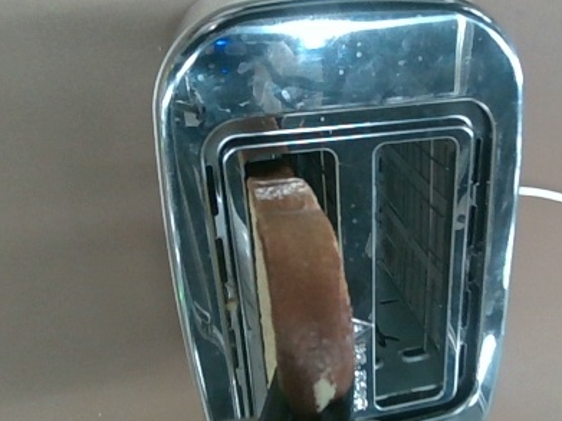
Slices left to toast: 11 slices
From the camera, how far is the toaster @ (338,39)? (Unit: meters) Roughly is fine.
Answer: Approx. 0.21 metres
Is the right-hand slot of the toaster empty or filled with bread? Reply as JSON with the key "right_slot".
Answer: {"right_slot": "empty"}
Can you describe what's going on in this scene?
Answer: A slice of bread with a brown crust is at one slot of a shiny metal toaster, seen from above. The toaster sits on a plain brownish surface, and a white cord is visible at the right.
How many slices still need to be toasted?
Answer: There are 11 slices left to toast.
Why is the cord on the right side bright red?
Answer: It's white, not red.
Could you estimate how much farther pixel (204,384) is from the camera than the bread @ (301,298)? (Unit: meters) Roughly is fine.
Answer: Approx. 0.13 metres
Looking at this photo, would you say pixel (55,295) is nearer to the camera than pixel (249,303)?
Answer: Nope
